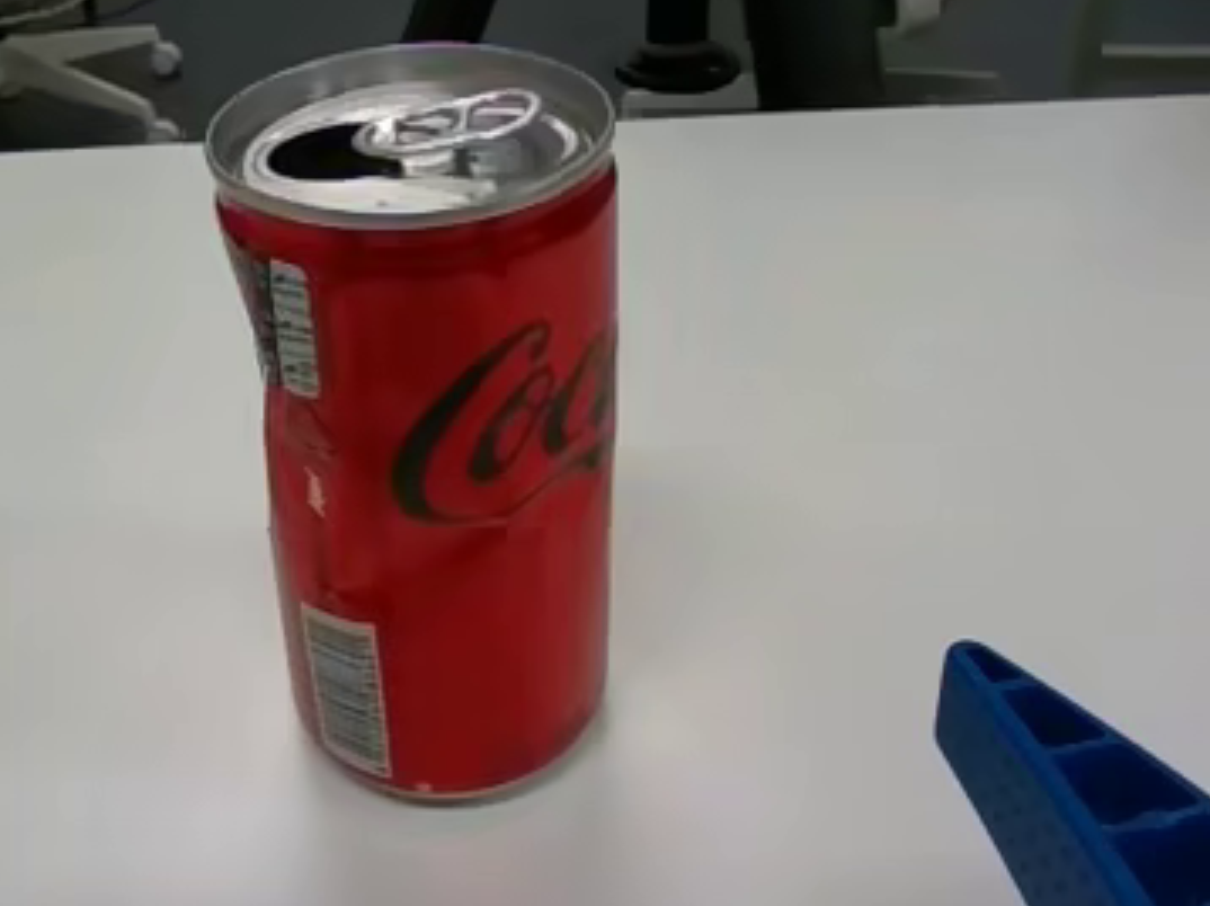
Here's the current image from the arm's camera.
| the can at pixel <434, 292> width (real) | 4.7 centimeters |
| the can at pixel <434, 292> size along longest axis | 11.1 centimeters |
